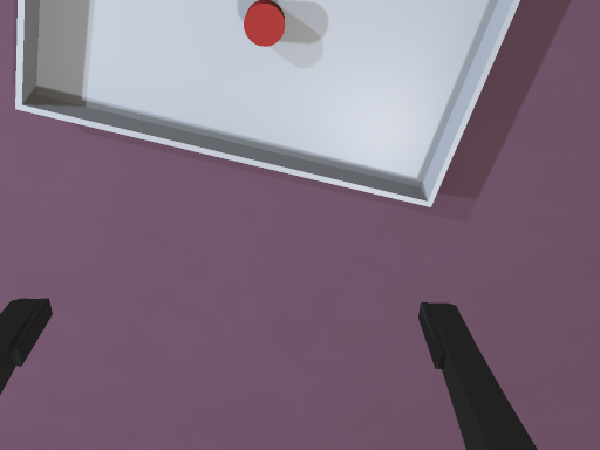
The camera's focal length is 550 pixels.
> Give me the range from the camera to the cap at column 264, row 22. Answer in centimeters. Digits only.
35.9
> Is the spot at column 73, row 300 or the spot at column 104, row 107 the nearer one?
spot at column 104, row 107
> Of the two, the spot at column 67, row 67 and the spot at column 515, row 283, which is closest to the camera?
spot at column 67, row 67
> Depth of the spot at column 302, row 250 from the viewer, in centimeters? Digits only.
47.2
> How far is the spot at column 333, row 233 from where the picture was taken, in centimeters? Digits only.
46.5
> Find the depth of the spot at column 510, row 113. Answer in centimeters. Digits only.
41.8
